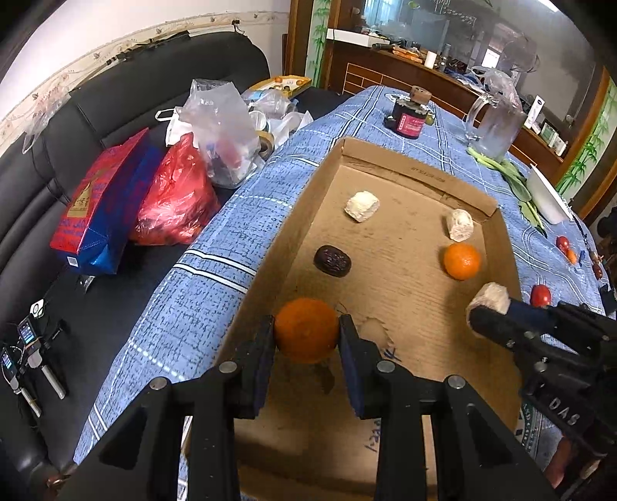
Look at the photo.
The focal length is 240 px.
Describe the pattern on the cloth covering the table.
The cloth is a mottled blue with white stripes and rows of white dashes.
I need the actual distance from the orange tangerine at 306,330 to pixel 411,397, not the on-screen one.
5.6 centimeters.
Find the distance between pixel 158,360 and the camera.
11.9 centimeters.
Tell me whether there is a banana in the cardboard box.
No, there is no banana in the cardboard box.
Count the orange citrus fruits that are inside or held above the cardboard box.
Two.
